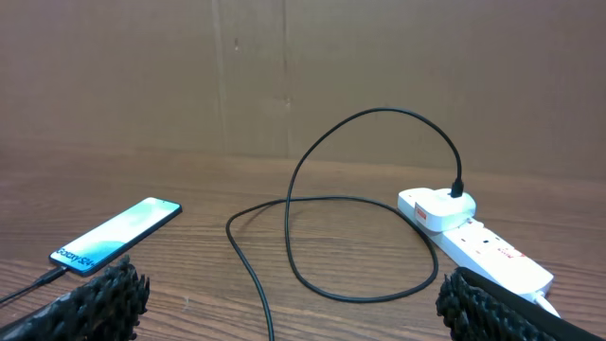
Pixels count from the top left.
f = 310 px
**Question:** Is it the spot at <90, 272> or the spot at <134, 88> that's closer to the camera?
(A) the spot at <90, 272>
(B) the spot at <134, 88>
**Answer:** (A) the spot at <90, 272>

**Question:** whats closer to the camera the spot at <258, 173> or the spot at <73, 61>
(A) the spot at <258, 173>
(B) the spot at <73, 61>
**Answer:** (A) the spot at <258, 173>

**Question:** How far away does the spot at <386, 323> sit from the point where this was shot?
(A) 6.3 inches
(B) 11.4 inches
**Answer:** (B) 11.4 inches

